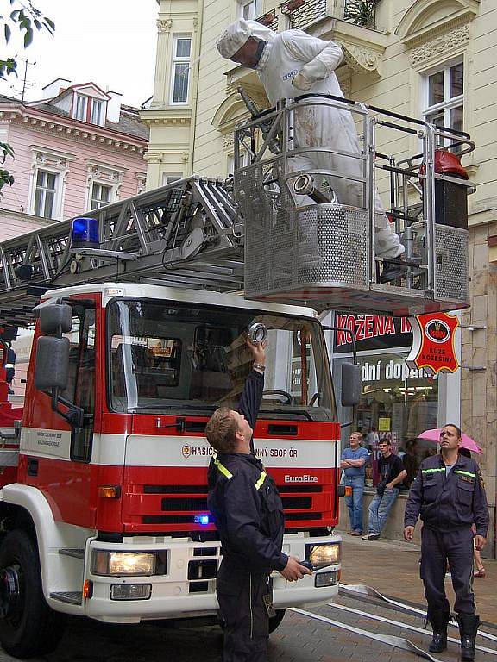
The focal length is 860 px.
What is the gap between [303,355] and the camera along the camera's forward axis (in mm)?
6879

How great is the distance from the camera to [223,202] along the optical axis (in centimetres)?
687

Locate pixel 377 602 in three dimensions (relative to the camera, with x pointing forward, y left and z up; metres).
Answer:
(8.91, -1.34, -2.83)

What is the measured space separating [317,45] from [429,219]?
1.53 metres

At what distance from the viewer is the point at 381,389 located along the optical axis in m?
14.8

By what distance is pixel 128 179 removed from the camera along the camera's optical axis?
3453cm

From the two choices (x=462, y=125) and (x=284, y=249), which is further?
(x=462, y=125)

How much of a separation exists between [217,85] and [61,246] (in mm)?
12449

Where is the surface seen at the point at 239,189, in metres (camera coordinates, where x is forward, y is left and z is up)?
(6.37, 0.07, 1.06)

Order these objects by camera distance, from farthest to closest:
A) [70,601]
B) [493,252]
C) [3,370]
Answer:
[493,252] > [3,370] > [70,601]

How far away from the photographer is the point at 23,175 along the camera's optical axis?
31.3 m

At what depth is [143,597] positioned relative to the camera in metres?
5.43

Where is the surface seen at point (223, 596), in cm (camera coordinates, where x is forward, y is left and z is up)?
(455, 13, -141)

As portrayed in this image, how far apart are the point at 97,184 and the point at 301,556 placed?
29.1 meters

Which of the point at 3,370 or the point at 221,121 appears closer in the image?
the point at 3,370

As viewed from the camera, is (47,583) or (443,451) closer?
(47,583)

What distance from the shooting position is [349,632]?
751 centimetres

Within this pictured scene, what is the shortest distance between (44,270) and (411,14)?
9058mm

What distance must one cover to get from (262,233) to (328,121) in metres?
0.93

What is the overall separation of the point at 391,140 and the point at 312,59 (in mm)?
8949

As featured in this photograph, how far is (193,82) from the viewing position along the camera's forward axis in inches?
841

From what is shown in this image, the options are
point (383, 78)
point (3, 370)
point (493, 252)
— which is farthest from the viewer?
point (383, 78)

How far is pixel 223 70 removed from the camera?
2012 cm
